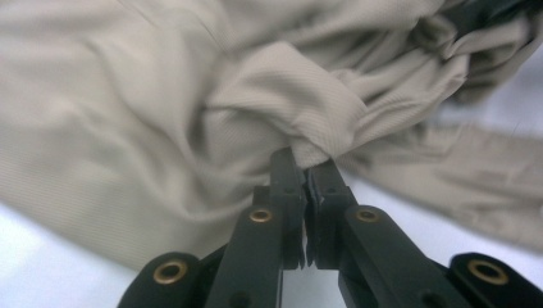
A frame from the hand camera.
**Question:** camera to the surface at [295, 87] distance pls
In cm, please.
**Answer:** approximately 9.4 cm

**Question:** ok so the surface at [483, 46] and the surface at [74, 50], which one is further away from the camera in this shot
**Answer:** the surface at [74, 50]

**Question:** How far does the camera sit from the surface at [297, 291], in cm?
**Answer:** approximately 11.9 cm

